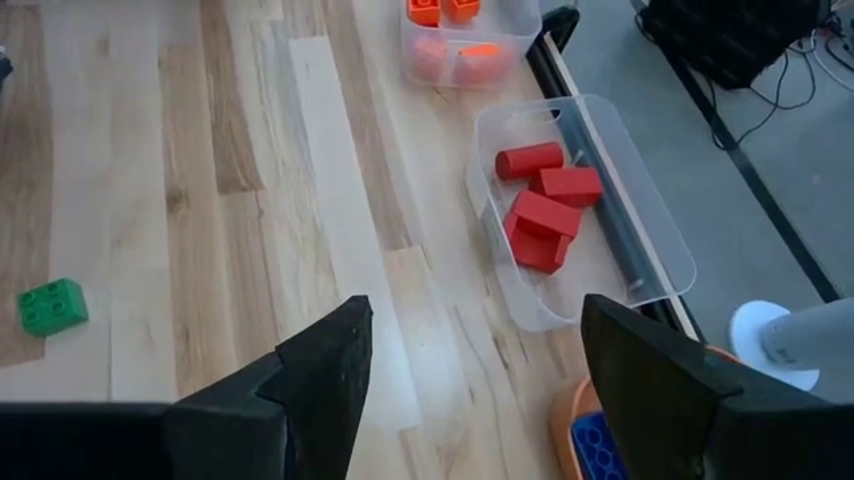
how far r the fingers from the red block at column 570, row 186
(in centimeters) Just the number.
33.6
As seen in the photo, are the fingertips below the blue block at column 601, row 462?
no
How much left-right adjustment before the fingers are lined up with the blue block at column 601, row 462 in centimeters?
right 11.8
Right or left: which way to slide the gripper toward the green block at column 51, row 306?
left
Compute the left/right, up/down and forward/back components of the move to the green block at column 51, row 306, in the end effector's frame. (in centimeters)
left 29.0, down 9.6, forward 18.0
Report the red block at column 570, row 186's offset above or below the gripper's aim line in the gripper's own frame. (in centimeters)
down 3.8
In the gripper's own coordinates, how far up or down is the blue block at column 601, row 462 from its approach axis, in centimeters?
down 21.6
